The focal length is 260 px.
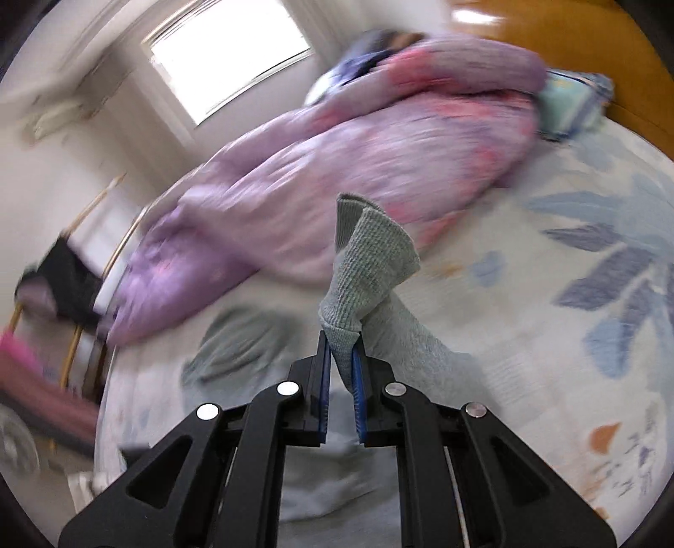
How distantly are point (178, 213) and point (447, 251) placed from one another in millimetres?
853

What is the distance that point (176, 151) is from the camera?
2.010 metres

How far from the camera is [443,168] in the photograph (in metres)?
0.313

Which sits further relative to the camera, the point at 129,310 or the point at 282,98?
the point at 282,98

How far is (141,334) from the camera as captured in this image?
632 mm

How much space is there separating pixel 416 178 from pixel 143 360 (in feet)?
2.715

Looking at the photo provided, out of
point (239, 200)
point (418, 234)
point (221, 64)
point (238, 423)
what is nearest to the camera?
point (238, 423)

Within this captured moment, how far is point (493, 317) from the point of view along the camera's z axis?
0.271 m

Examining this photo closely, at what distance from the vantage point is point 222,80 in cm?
183.2

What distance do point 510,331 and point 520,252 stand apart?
0.122 metres

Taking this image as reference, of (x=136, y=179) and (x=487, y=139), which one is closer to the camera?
(x=487, y=139)

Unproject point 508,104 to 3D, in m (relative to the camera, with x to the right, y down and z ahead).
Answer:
(0.295, -0.291, 0.299)

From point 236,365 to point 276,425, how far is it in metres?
0.395

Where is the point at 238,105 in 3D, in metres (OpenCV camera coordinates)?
(-0.949, -1.650, 2.009)

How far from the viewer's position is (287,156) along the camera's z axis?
1.624ft

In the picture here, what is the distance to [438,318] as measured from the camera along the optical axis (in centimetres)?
30.7

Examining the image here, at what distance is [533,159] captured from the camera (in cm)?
38.0

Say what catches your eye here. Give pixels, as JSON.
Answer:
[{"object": "sleeve", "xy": [413, 337]}, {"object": "window", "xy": [227, 55]}, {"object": "flowered bedsheet", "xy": [568, 295]}, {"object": "orange wooden headboard", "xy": [568, 38]}]
